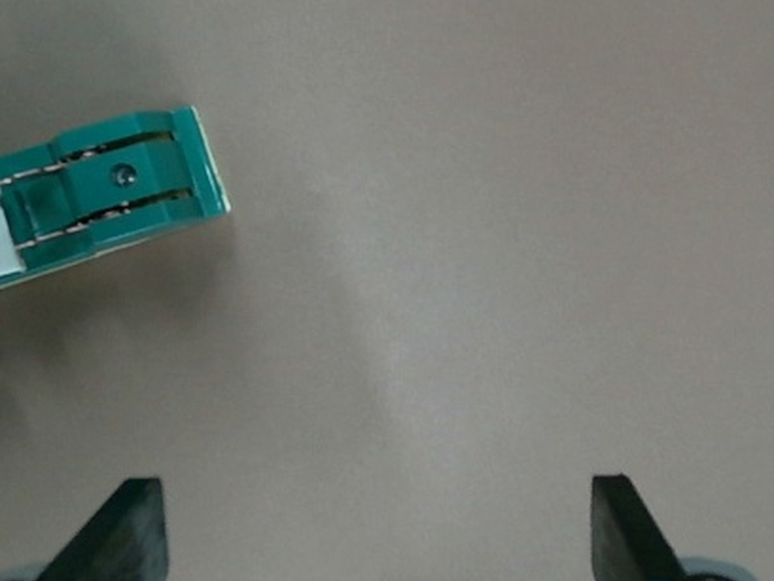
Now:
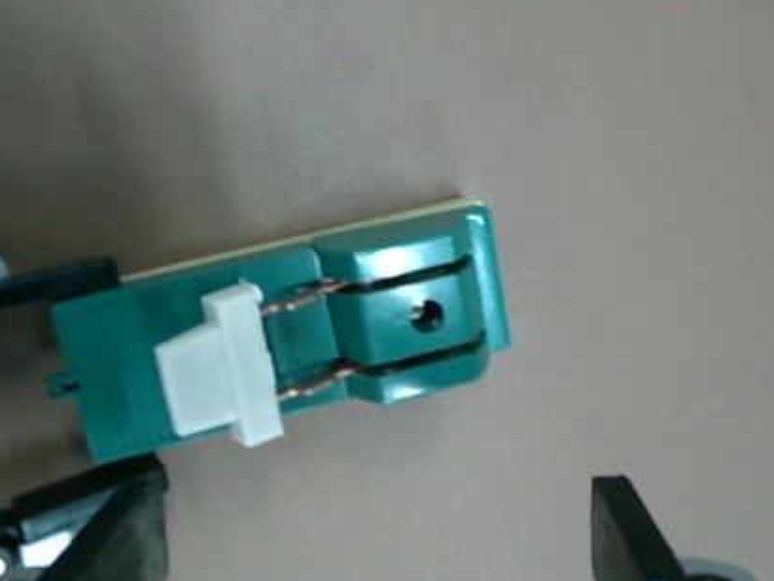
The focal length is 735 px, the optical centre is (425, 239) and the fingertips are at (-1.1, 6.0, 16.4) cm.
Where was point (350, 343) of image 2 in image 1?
[75, 204]
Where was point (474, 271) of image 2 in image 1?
[173, 146]
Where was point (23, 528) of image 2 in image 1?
out of view
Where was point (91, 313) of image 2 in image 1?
out of view
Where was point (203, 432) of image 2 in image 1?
out of view
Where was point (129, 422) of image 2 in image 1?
out of view
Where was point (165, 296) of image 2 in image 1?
out of view
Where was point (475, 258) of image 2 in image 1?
[181, 139]
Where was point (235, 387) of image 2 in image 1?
out of view
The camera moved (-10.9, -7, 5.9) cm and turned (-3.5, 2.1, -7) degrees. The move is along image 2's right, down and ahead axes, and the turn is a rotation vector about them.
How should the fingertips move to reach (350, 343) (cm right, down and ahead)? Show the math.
Match in image 1: (75, 204)
Lens distortion: small
With the camera's turn undone = (75, 204) rotated by (3.5, -2.1, 7) degrees = (49, 113)
Shift in x = 49 - 350 = -301 px
Pixels from centre = 49 - 425 = -376 px
Depth = (focal length * move right - pixels from centre * move ahead) / shift = (735 * (-10.9) - (-376) * 5.9) / (-301) = (-8011.5 - (-2218.4)) / (-301) = -5793.1 / (-301) = 19.2 cm
Right of the camera = (x - centre x) * depth / focal length = (350 - 425) * 19.2 / 735 = -2.0 cm
Down from the camera = (y - centre y) * depth / focal length = (343 - 239) * 19.2 / 735 = 2.7 cm
From the fingertips = (right, down, depth) - fingertips = (-2.0, 2.7, 19.2) - (-1.1, 6.0, 16.4) = (-0.9, -3.3, 2.8) cm
Would closing now pinch that exact spot? no
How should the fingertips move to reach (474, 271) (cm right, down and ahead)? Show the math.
Match in image 1: (173, 146)
Lens distortion: small
With the camera's turn undone = (173, 146) rotated by (3.5, -2.1, 7) degrees = (156, 66)
Shift in x = 156 - 474 = -318 px
Pixels from centre = 156 - 425 = -269 px
Depth = (focal length * move right - pixels from centre * move ahead) / shift = (735 * (-10.9) - (-269) * 5.9) / (-318) = (-8011.5 - (-1587.1)) / (-318) = -6424.4 / (-318) = 20.2 cm
Right of the camera = (x - centre x) * depth / focal length = (474 - 425) * 20.2 / 735 = 1.3 cm
Down from the camera = (y - centre y) * depth / focal length = (271 - 239) * 20.2 / 735 = 0.9 cm
From the fingertips = (right, down, depth) - fingertips = (1.3, 0.9, 20.2) - (-1.1, 6.0, 16.4) = (2.4, -5.1, 3.8) cm
Would closing now pinch that exact spot? no
